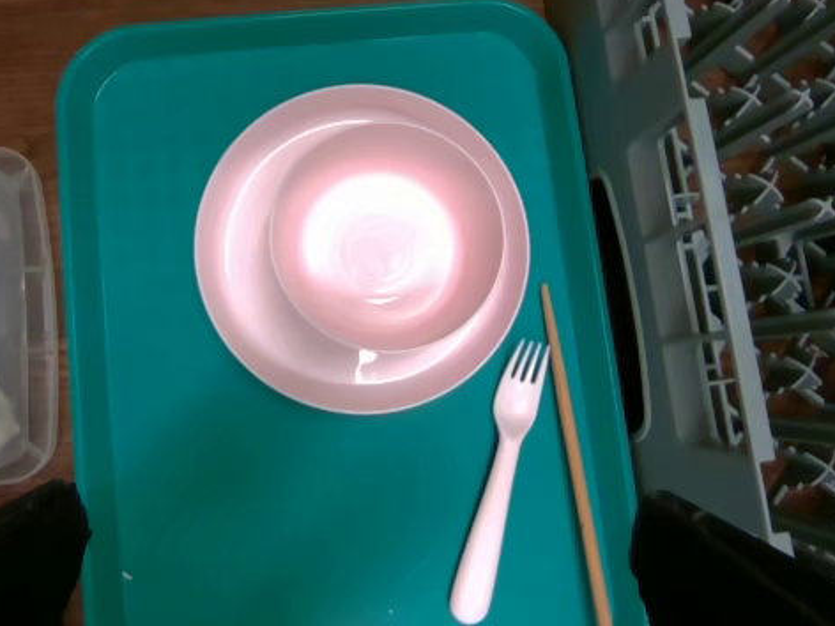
how much do we translate the arm in the plane at right angles to the fingers to target the chopstick
right by 12.8 centimetres and down by 19.3 centimetres
What up/down adjustment of the end effector, in its own frame, centers it on the grey dish rack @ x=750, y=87?
up by 4.4 centimetres
Is the target, the grey dish rack, left or right of where the fingers are?
right
Forward distance along the gripper's pointing direction, fingertips to the white fork?
approximately 20.5 centimetres
In order to align with the white fork, should the arm translate left or right?
right
